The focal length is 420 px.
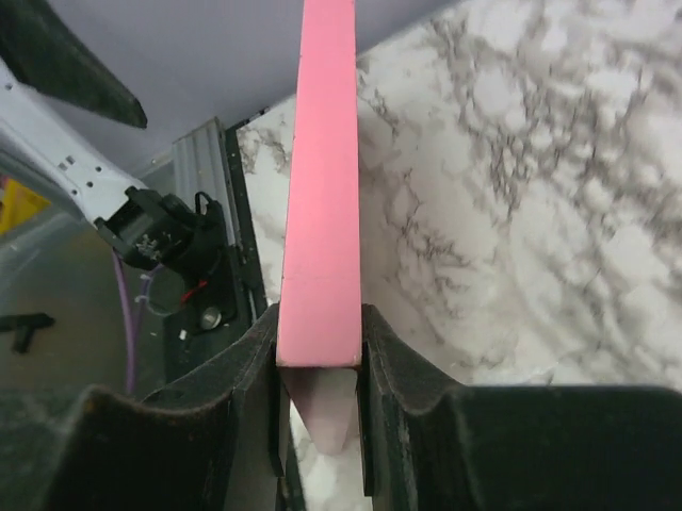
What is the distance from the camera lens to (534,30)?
0.527 metres

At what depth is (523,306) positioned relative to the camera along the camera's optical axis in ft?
1.261

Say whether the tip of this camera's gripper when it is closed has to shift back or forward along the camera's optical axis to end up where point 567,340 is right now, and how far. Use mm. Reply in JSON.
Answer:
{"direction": "forward", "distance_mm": 208}

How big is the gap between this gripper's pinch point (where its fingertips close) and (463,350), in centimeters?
27.4

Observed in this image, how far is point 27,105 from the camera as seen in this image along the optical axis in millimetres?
410

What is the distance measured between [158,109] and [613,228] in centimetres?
66.7

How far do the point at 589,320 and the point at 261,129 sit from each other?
524 mm

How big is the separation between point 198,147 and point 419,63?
1.253ft

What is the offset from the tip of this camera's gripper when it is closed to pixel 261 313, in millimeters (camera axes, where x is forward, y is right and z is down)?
(353, -92, 47)

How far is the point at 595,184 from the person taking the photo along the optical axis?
408 mm

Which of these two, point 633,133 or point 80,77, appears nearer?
point 80,77

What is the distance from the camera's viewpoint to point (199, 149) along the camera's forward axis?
27.59 inches

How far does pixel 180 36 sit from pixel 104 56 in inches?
4.41

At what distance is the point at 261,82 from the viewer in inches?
27.12

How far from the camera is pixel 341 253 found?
0.363 ft

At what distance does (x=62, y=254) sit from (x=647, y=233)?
2.769 ft

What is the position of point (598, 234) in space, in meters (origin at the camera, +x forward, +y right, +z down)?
(0.386, 0.237, -0.021)

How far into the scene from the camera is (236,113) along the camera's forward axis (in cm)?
72.4

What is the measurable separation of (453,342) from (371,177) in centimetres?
23.3

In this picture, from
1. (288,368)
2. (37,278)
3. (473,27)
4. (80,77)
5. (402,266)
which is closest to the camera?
(288,368)

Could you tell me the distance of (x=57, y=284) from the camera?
0.690m

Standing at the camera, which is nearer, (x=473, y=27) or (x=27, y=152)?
(x=27, y=152)

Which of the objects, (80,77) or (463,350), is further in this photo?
(463,350)

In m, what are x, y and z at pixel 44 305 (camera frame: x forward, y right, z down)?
(0.681, -0.494, 0.078)

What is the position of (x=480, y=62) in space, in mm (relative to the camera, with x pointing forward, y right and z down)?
(539, 177, -254)

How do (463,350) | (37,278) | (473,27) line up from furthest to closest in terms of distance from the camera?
(37,278) > (473,27) > (463,350)

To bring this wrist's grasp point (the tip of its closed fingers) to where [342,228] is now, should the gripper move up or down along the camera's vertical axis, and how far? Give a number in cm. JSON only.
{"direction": "up", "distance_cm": 2.8}
